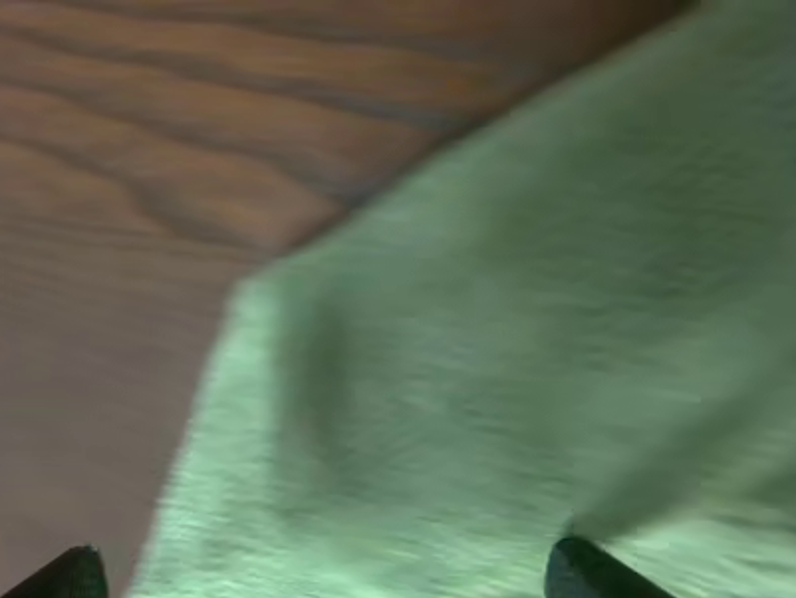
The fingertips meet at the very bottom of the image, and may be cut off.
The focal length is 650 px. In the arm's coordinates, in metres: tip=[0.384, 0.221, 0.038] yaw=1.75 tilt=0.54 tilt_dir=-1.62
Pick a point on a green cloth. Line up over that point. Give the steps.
Green cloth: at (612, 336)
Where the gripper would land: (424, 470)
Offset right in the image ≈ 0.031 m
Offset up in the image ≈ 0.033 m
Image right, in the arm's axes = (cos(yaw), sin(yaw)) = (cos(1.75), sin(1.75)) = (-0.178, 0.984)
Image up, in the arm's axes = (-sin(yaw), cos(yaw)) = (-0.984, -0.178)
Move = offset right * image right + offset up * image up = 0.031 * (-0.178, 0.984) + 0.033 * (-0.984, -0.178) = (-0.038, 0.025) m
Target = tip + move = (0.384, 0.221) + (-0.038, 0.025) = (0.346, 0.246) m
Length of the move = sqrt((-0.038)^2 + 0.025^2) = 0.045 m
Already lined up (within 0.02 m)? 0.045 >= 0.02, so no
